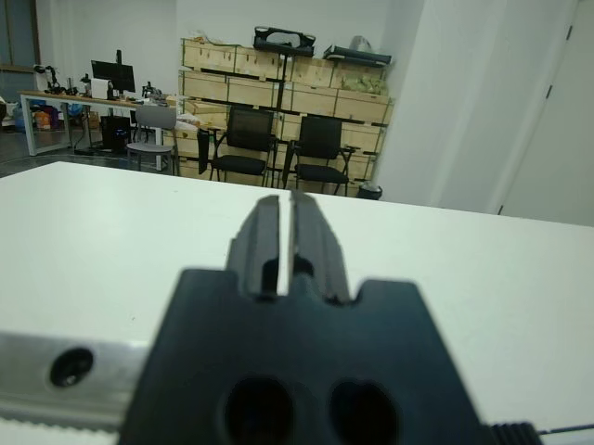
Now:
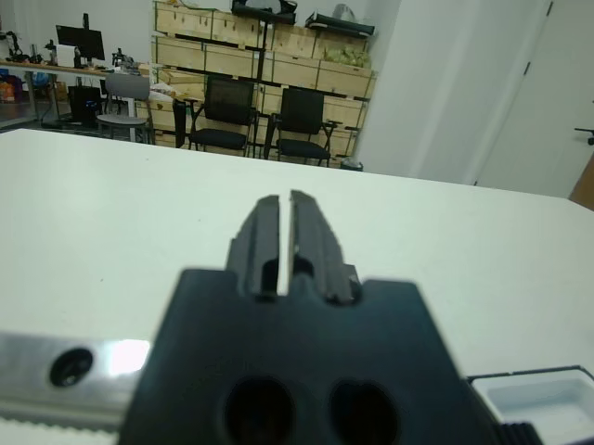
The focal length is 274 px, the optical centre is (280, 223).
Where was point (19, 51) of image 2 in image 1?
[57, 84]
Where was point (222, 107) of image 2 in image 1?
[243, 134]
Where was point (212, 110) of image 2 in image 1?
[233, 138]
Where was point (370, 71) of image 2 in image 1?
[388, 98]
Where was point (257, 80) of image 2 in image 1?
[277, 109]
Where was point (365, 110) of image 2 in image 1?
[383, 136]
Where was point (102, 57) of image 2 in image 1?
[133, 90]
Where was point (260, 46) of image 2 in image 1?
[280, 78]
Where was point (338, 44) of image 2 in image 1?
[355, 73]
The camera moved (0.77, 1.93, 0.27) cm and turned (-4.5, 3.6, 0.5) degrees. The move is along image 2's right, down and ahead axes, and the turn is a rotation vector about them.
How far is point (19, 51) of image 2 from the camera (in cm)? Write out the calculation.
Same point in image 1: (57, 84)
Lens distortion: too large to triangulate
Depth by eye ≈ 272.8 cm
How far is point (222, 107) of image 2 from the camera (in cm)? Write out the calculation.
Same point in image 1: (243, 134)
Lens distortion: small
Corrected for the turn = (243, 134) rotated by (4.5, -3.6, -0.5) degrees = (223, 109)
Disparity in y = 109 − 107 = 2 px, too small to triangulate
Depth by eye ≈ 253.2 cm
